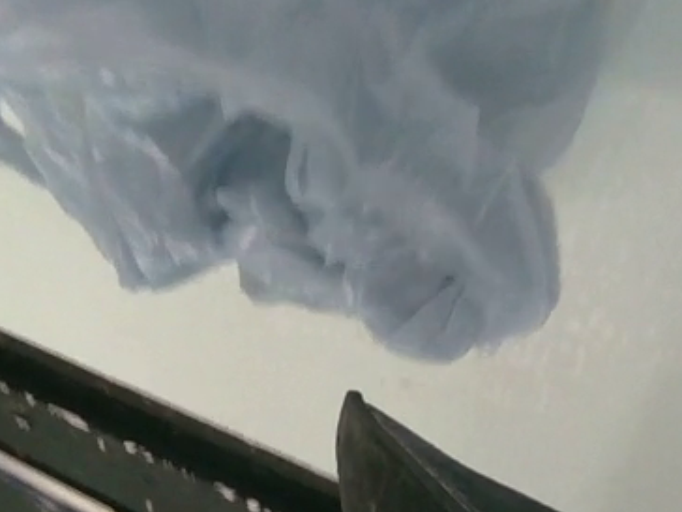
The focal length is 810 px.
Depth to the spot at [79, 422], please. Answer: about 38 cm
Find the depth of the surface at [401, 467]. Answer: about 11 cm
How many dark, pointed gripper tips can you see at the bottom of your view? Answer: I can see one dark, pointed gripper tip.
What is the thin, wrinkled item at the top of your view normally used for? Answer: Holding or carrying things
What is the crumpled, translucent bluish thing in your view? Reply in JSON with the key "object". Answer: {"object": "plastic bag"}
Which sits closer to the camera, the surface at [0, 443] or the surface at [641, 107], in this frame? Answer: the surface at [641, 107]
